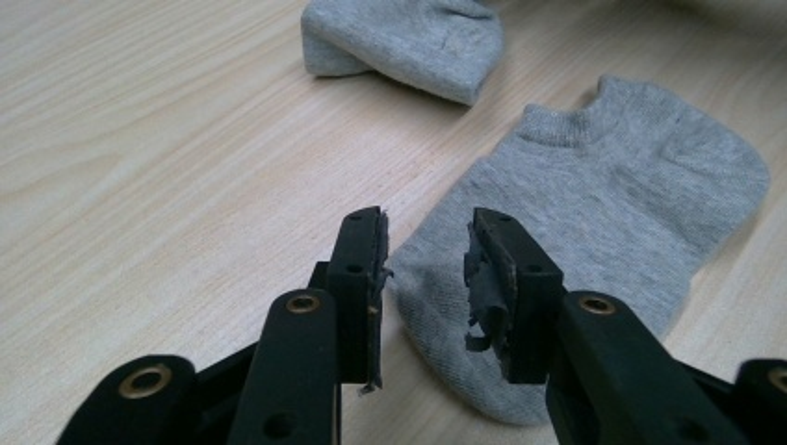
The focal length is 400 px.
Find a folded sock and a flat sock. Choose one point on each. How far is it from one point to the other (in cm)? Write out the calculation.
Folded sock: at (403, 43), depth ~ 15.6 cm
Flat sock: at (594, 214), depth ~ 14.5 cm
Offset in the image plane ~ 9.6 cm
Depth offset = 15.6 - 14.5 = 1.1 cm
Total distance = sqrt(offset in the image plane**2 + depth offset**2) = sqrt(9.6**2 + 1.1**2) = 9.7 cm
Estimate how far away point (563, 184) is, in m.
0.149
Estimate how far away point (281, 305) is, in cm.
6.8
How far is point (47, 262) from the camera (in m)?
0.139
